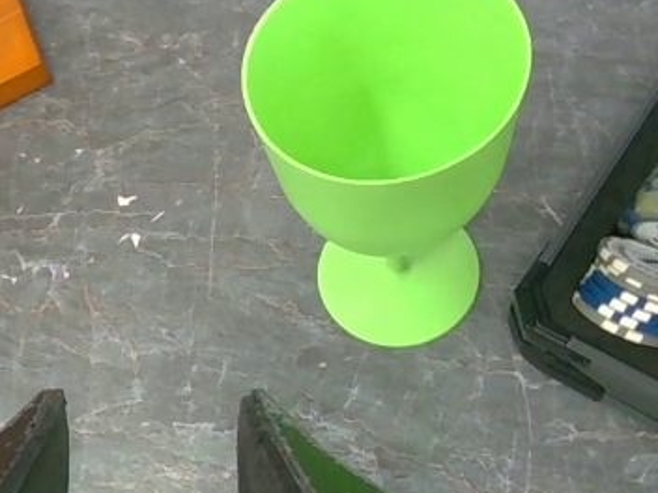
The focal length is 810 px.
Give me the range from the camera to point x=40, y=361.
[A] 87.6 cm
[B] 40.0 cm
B
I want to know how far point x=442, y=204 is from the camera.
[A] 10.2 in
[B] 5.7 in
A
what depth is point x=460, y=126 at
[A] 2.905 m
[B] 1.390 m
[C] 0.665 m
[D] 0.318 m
D
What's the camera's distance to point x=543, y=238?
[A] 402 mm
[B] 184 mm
A
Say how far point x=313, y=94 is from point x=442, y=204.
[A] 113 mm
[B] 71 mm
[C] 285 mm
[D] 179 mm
B
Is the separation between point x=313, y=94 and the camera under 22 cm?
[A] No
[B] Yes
A
